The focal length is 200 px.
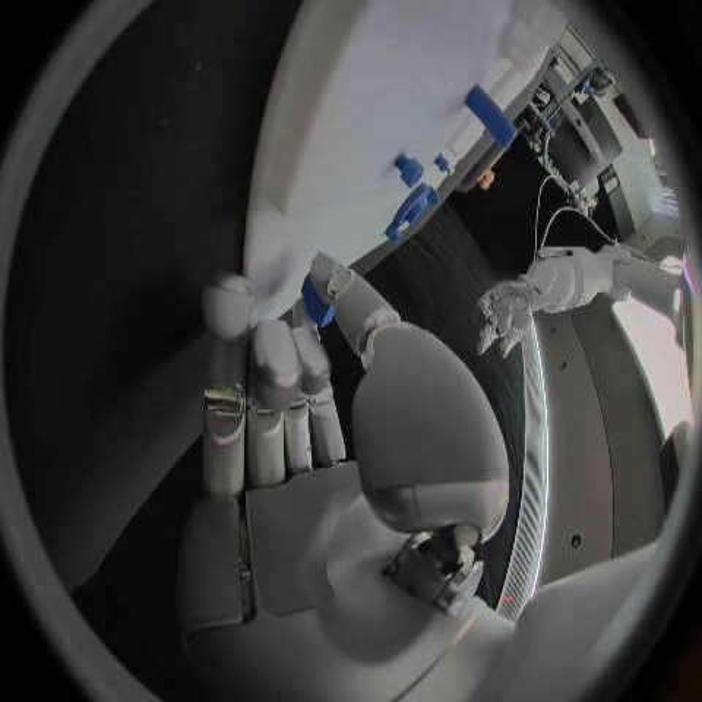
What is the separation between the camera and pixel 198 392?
143 millimetres

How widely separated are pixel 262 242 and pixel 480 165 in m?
1.568

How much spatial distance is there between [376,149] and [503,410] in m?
1.644

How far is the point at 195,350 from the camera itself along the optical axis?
0.104 m

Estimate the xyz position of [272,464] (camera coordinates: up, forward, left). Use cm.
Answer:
(-4.4, 8.6, 3.5)

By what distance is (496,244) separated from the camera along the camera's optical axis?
6.549 feet

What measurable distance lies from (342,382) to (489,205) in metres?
2.706

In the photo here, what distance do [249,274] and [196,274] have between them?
0.028 m

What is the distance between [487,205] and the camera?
1.868 meters

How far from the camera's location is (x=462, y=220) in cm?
211.3

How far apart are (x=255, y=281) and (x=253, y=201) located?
44 millimetres

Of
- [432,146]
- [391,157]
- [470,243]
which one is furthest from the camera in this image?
[470,243]

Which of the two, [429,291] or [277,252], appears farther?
[429,291]

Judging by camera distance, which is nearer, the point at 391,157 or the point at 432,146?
the point at 391,157

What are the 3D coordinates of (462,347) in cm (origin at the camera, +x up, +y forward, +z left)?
(1.8, 111.5, -74.3)

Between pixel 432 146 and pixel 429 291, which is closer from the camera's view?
pixel 432 146

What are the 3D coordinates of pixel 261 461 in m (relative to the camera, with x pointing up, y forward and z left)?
(-0.042, 0.084, 0.040)

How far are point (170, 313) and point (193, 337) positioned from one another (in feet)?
0.091

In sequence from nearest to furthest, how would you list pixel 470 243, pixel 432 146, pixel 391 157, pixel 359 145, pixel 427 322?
pixel 359 145, pixel 391 157, pixel 432 146, pixel 427 322, pixel 470 243

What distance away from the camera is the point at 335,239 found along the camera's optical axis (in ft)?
0.485

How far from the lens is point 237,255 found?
84 mm

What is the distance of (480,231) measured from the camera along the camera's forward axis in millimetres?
2046

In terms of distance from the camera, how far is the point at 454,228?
1.783m
